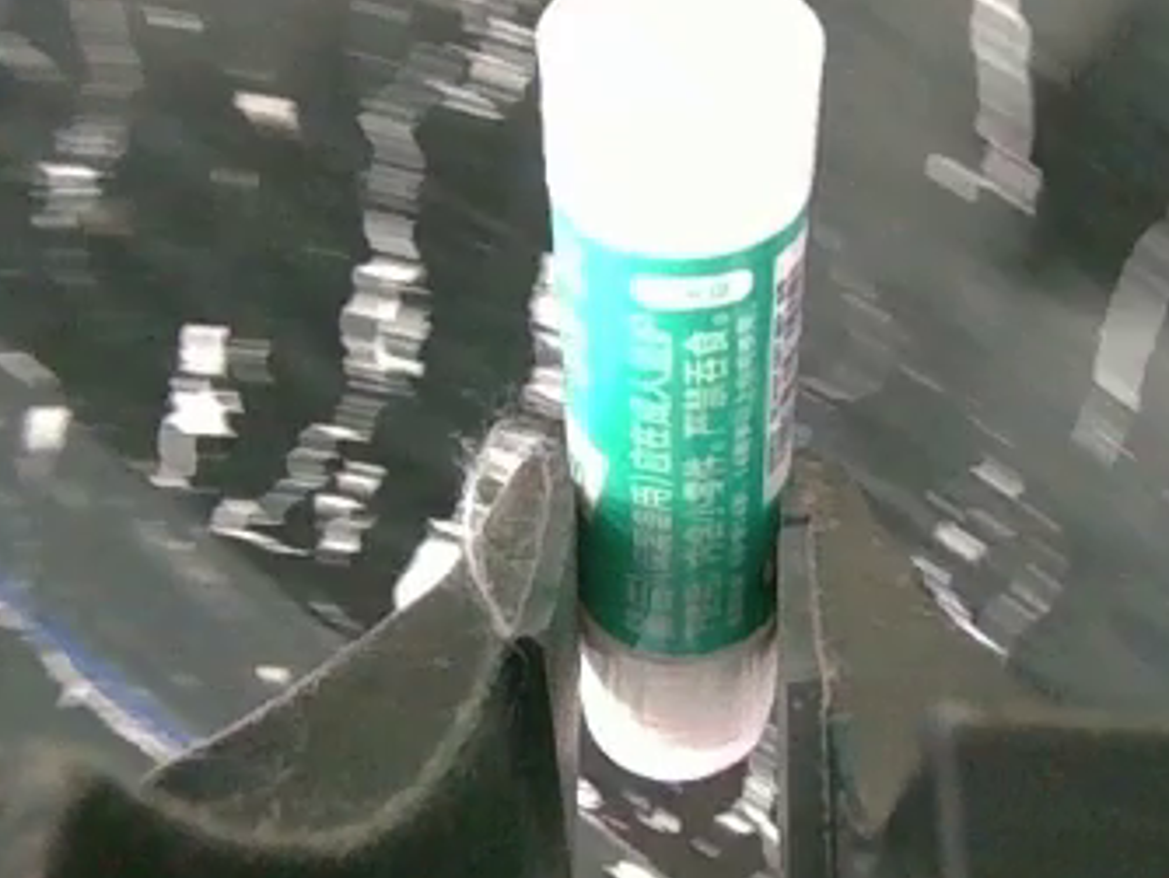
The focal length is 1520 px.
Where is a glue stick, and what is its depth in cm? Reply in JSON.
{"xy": [673, 47], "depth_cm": 10.2}
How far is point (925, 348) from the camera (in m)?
0.229
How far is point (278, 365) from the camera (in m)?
0.299
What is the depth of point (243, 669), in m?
0.337
